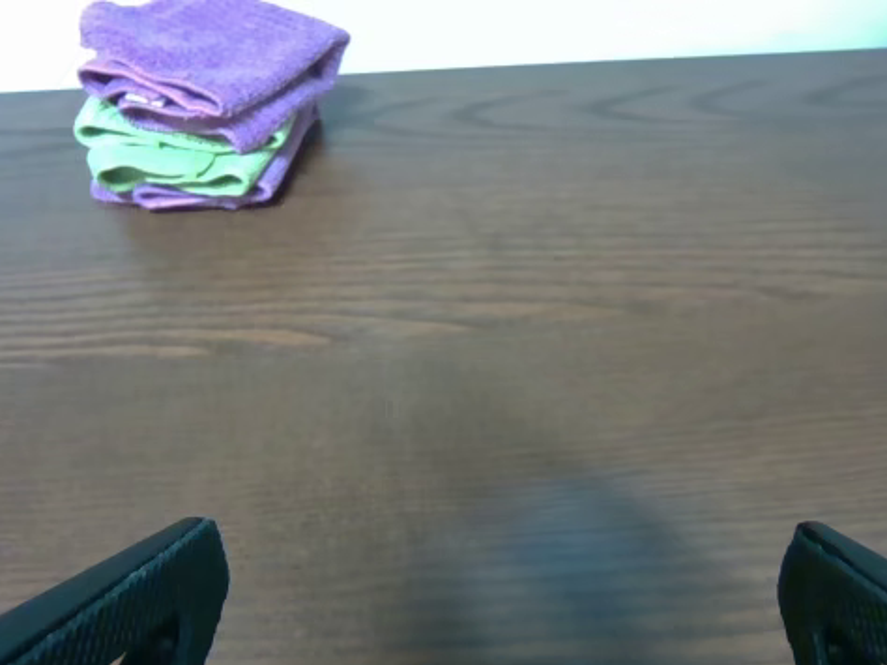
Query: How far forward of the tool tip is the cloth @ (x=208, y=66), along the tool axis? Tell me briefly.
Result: The cloth @ (x=208, y=66): 33.9 cm.
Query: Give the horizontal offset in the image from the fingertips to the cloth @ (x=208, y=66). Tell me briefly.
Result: I'd say 18.0 cm left.
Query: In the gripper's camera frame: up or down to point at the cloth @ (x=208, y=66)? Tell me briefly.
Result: In the picture, up.
